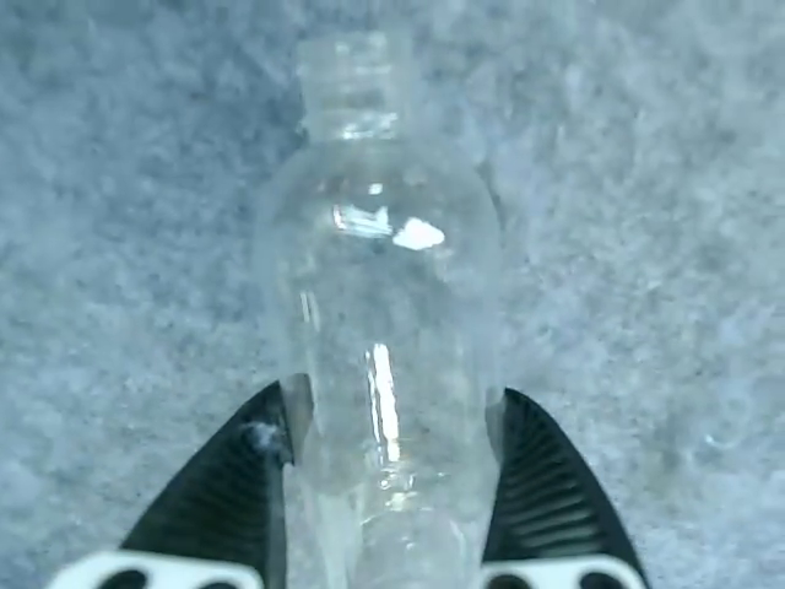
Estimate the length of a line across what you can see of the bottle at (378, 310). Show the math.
Physical size ≈ 4.8 cm
Edges: (275, 312), (497, 308)
Apparent size = √((497 − 275)² + (312 − 308)²) = 222 px
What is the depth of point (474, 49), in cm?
10.1
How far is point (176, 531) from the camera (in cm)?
7.9
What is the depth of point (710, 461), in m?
0.135
